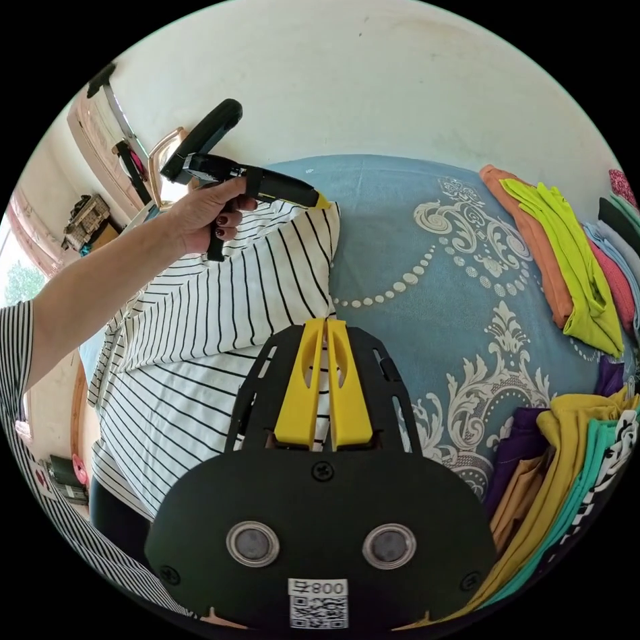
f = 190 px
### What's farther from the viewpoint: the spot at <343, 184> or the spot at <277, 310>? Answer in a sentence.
The spot at <343, 184>, it's more distant.

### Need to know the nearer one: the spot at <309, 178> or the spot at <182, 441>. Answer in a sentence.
The spot at <182, 441> is the nearer one.

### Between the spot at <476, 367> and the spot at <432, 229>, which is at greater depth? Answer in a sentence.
The more distant is the spot at <432, 229>.

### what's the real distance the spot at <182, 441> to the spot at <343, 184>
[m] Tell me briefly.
Around 0.559m, point to point.

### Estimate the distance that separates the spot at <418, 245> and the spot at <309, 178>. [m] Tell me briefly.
roughly 0.349m

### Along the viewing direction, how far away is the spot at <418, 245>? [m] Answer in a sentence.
The camera is 0.254m from the spot at <418, 245>.

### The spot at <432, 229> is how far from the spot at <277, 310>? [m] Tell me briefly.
About 0.280m apart.

